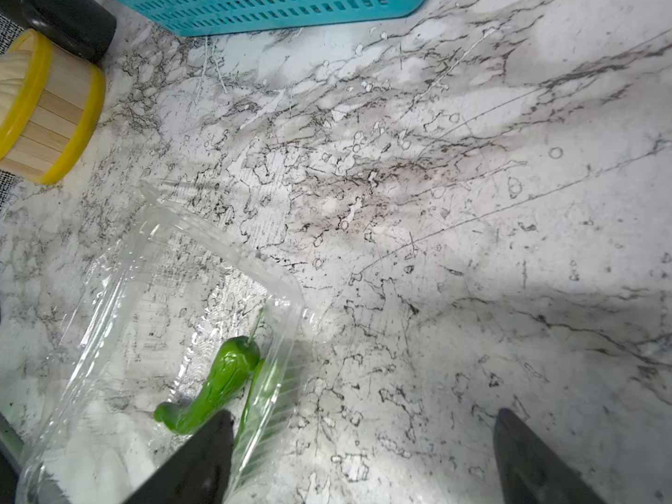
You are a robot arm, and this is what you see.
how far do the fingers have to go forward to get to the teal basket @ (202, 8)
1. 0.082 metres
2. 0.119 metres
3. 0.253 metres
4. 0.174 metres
3.
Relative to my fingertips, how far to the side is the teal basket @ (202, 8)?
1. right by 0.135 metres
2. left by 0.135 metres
2.
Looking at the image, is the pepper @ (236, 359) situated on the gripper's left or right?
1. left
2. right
1.
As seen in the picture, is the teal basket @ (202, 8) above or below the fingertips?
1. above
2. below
1.
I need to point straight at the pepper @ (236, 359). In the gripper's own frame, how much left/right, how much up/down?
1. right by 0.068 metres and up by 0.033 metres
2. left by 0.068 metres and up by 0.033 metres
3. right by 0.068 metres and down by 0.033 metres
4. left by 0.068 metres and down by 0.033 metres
4.
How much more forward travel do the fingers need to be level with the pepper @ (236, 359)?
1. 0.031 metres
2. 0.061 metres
2.
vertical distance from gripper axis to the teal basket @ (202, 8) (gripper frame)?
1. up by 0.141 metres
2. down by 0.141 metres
1.
